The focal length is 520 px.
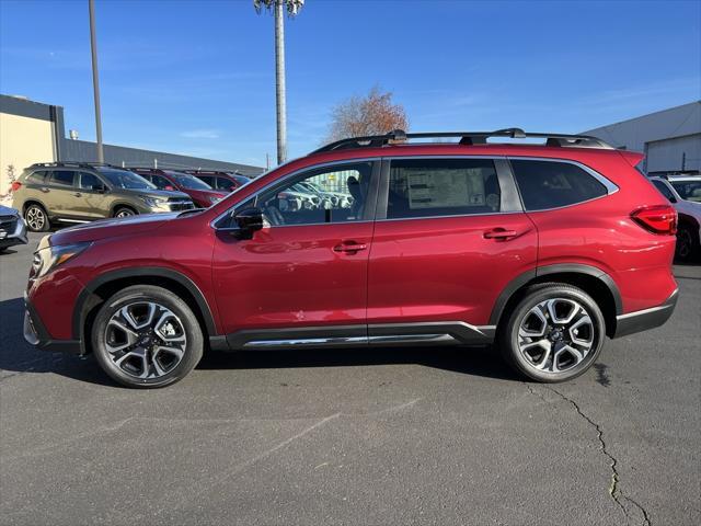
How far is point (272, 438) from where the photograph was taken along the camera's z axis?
331 centimetres

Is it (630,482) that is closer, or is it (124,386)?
(630,482)

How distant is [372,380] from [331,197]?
4.96 ft

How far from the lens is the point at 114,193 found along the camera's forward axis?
12914 mm

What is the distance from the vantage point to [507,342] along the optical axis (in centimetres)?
407

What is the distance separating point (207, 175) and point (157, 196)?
795cm

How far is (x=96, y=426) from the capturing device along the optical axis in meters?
3.49

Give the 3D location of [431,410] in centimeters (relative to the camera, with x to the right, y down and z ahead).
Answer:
(57, 105, 367)

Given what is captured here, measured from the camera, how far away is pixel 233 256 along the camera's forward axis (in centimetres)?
385

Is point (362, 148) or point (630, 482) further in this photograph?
point (362, 148)

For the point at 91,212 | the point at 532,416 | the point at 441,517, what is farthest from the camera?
the point at 91,212

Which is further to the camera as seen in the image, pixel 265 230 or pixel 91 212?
pixel 91 212

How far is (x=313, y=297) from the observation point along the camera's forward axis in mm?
3891

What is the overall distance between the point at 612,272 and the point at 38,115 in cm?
2788

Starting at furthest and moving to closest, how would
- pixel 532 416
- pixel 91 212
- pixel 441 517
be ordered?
pixel 91 212 > pixel 532 416 > pixel 441 517

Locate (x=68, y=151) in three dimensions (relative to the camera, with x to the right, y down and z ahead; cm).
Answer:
(-1468, -579, 2686)

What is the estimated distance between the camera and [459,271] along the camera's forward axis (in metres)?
3.89

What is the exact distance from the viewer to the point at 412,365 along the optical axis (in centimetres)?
452

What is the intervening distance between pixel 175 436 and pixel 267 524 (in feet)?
3.67

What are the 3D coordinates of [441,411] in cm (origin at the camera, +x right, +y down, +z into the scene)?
(65, 105, 365)

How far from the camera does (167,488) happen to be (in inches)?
111

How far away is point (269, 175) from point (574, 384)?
116 inches

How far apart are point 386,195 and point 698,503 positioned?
8.74 ft
